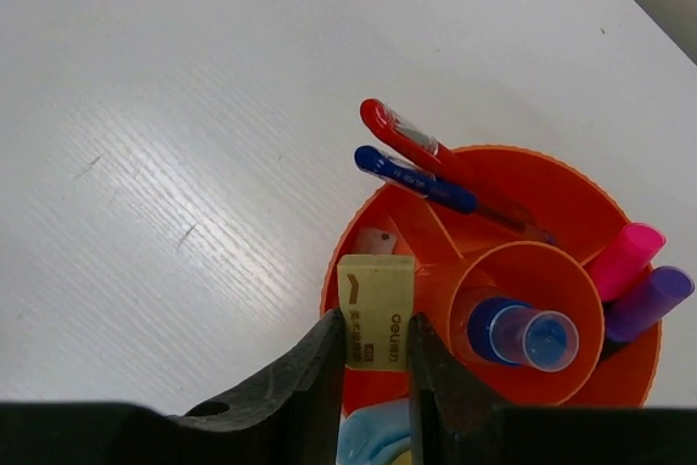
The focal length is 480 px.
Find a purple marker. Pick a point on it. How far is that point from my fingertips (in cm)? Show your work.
Where the fingertips would meet: at (376, 322), depth ≈ 14.9 cm
Purple marker: at (651, 303), depth ≈ 19.1 cm
Forward = object depth - fingertip depth = 19.1 - 14.9 = 4.2 cm
Right of the fingertips ≈ 10.9 cm
Down from the fingertips ≈ -0.2 cm
Straight-line distance = √(forward² + right² + down²) = √(4.2² + 10.9² + (-0.2)²) = 11.7 cm
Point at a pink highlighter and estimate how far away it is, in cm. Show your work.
Location: (624, 257)
Edge pixels: (609, 245), (639, 274)
Size in pixels = √((639 - 609)² + (274 - 245)²) = 42 px
Real size ≈ 1.7 cm
Depth = focal length × real size / size in pixels = 480 × 1.7 / 42 = 19.4 cm
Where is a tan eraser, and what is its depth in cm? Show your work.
Location: (376, 291)
Edge pixels: (376, 255), (376, 370)
Size in pixels = 370 - 255 = 115 px
Real size ≈ 3.4 cm
Depth = focal length × real size / size in pixels = 480 × 3.4 / 115 = 14.2 cm
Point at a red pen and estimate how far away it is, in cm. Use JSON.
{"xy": [410, 135], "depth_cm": 16.4}
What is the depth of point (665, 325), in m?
0.315
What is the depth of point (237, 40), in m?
0.278
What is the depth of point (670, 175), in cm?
32.2
